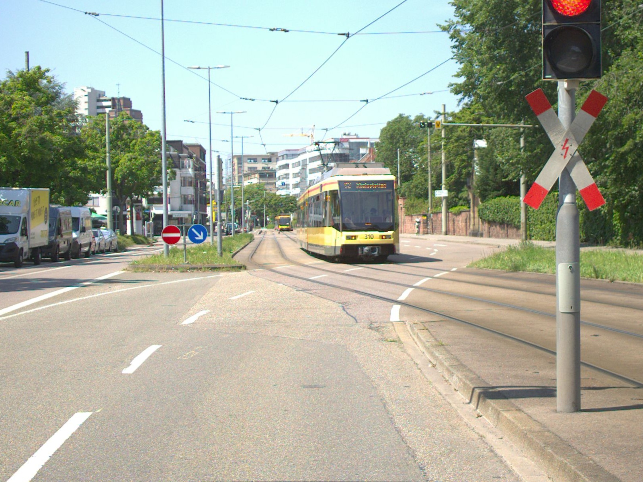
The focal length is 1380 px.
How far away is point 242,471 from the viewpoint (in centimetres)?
827

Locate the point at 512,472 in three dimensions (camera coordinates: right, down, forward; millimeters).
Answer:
(1128, 1362, 8174)

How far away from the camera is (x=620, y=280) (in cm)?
2848

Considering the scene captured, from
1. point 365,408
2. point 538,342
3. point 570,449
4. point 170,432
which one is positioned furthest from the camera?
point 538,342

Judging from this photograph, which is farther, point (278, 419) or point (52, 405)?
point (52, 405)

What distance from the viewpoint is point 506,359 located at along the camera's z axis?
13.5m

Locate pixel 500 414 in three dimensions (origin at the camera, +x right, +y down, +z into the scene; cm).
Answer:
(129, 124, 994)

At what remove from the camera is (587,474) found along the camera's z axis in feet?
24.4

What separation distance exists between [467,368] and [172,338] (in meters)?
5.66

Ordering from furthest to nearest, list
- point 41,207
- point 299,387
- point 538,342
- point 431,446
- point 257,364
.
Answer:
1. point 41,207
2. point 538,342
3. point 257,364
4. point 299,387
5. point 431,446

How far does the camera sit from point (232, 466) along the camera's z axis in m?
8.32

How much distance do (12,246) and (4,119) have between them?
7779 mm

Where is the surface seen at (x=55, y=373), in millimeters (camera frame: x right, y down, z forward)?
(-2624, 1297, 13556)

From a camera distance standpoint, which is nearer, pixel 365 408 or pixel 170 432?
pixel 170 432

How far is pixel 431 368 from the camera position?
538 inches

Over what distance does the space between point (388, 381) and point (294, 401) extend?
1.56 metres

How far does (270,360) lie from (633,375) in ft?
13.2

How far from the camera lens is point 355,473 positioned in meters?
8.03

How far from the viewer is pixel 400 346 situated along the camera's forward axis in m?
15.9

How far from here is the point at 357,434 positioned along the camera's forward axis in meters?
9.42

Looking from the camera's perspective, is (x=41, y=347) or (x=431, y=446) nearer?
(x=431, y=446)

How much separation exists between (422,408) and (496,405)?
69 cm

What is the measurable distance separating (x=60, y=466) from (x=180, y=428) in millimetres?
1615
